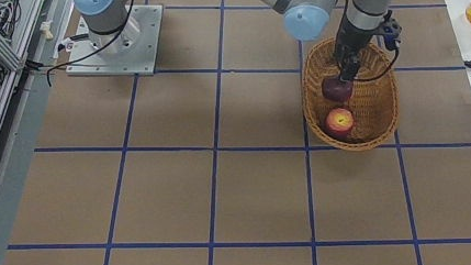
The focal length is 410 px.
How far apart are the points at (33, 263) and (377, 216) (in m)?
0.807
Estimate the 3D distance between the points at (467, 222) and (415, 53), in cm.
48.8
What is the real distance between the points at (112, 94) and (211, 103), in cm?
28.3
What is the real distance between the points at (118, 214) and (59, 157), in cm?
22.8
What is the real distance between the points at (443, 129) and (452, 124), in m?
0.030
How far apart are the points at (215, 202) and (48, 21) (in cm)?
179.5
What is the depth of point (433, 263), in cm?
91.9
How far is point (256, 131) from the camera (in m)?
1.084
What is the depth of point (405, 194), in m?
0.999
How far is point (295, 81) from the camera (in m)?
1.152
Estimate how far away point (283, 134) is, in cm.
107.9
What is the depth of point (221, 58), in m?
1.201
